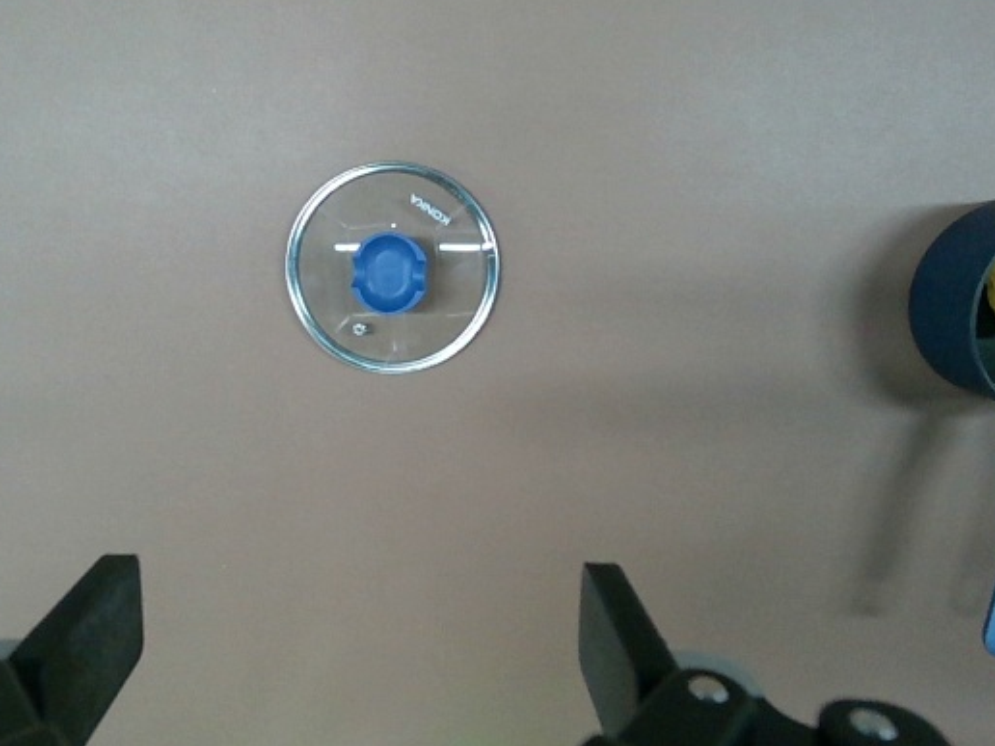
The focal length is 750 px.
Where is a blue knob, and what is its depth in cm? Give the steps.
Position in the image: (388, 265)
Edges: (389, 232), (389, 313)
Size in pixels = 313 - 232 = 81 px
True size ≈ 6.0 cm
Depth = focal length · true size / size in pixels = 750 · 6.0 / 81 = 55.6 cm
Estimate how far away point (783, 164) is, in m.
0.590
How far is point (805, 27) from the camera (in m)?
0.573
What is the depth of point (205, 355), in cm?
63.3
